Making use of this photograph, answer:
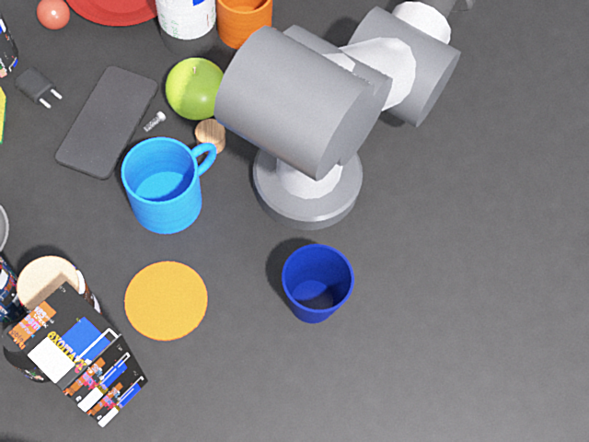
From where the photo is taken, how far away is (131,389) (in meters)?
0.808

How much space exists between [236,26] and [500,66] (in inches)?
14.62

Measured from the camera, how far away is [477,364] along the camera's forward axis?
2.868 feet

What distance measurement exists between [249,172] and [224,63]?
0.170 m

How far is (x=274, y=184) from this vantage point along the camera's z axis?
35.98 inches

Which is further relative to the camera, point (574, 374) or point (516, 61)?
point (516, 61)

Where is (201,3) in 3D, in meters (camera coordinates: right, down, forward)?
(-0.117, -0.272, 0.934)

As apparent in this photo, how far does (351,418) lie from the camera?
840mm

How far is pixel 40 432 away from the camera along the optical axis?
0.815m

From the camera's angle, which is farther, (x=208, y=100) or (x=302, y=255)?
(x=208, y=100)

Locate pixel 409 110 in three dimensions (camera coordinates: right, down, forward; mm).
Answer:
(135, -129, 872)

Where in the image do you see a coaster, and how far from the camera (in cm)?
(166, 300), 87.9 cm

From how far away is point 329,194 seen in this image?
2.994ft

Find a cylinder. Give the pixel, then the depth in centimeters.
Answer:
(211, 133), 94.6 centimeters

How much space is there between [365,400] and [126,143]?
0.436 metres

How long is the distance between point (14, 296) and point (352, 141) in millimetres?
406

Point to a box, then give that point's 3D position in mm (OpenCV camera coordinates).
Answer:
(80, 353), at (-186, 115, 651)

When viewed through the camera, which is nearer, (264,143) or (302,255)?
(264,143)

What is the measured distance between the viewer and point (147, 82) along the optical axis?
994mm

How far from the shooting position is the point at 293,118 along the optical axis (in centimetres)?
65.3

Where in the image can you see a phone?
[107, 122]
